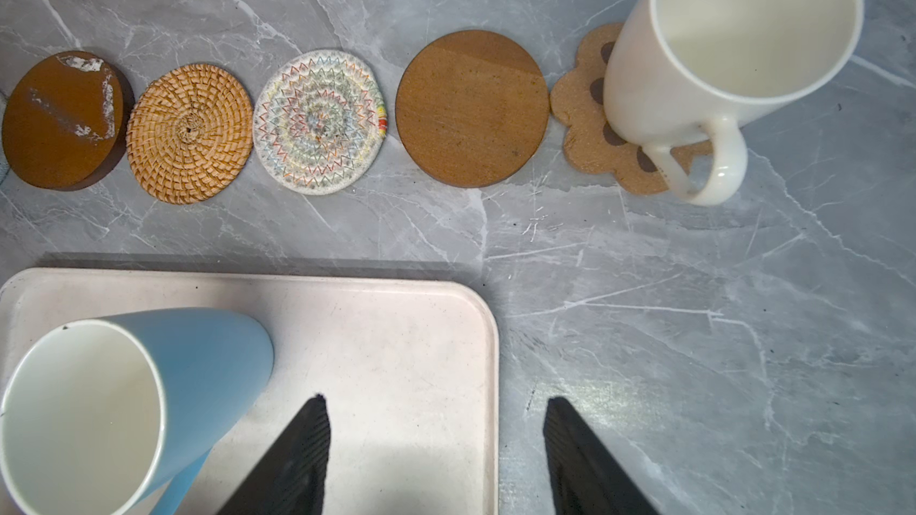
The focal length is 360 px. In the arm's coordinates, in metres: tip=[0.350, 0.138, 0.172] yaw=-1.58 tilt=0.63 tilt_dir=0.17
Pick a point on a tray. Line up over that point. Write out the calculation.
Tray: pixel (392, 346)
Going straight down, the gripper lands at: (468, 325)
Offset right in the image: about -0.053 m
Offset up in the image: about -0.013 m
Image right, in the arm's axes = (cos(yaw), sin(yaw)) = (cos(-1.58), sin(-1.58)) = (-0.009, -1.000)
Image up, in the arm's axes = (-sin(yaw), cos(yaw)) = (1.000, -0.009)
Move = offset right * image right + offset up * image up = -0.053 * (-0.009, -1.000) + (-0.013) * (1.000, -0.009) = (-0.013, 0.053) m
Target = tip + move = (0.350, 0.138) + (-0.013, 0.053) = (0.337, 0.191) m
Distance to move = sqrt((-0.013)^2 + 0.053^2) = 0.055 m
Lined up already (within 0.02 m)? 0.055 >= 0.02, so no
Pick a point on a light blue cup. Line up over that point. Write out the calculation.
Light blue cup: pixel (129, 388)
Going straight down, the gripper lands at: (468, 325)
Offset right in the image: about -0.195 m
Offset up in the image: about -0.029 m
Image right, in the arm's axes = (cos(yaw), sin(yaw)) = (cos(-1.58), sin(-1.58)) = (-0.009, -1.000)
Image up, in the arm's axes = (-sin(yaw), cos(yaw)) = (1.000, -0.009)
Move = offset right * image right + offset up * image up = -0.195 * (-0.009, -1.000) + (-0.029) * (1.000, -0.009) = (-0.027, 0.195) m
Target = tip + move = (0.350, 0.138) + (-0.027, 0.195) = (0.323, 0.333) m
Distance to move = sqrt((-0.027)^2 + 0.195^2) = 0.197 m
Lined up already (within 0.02 m)? 0.197 >= 0.02, so no
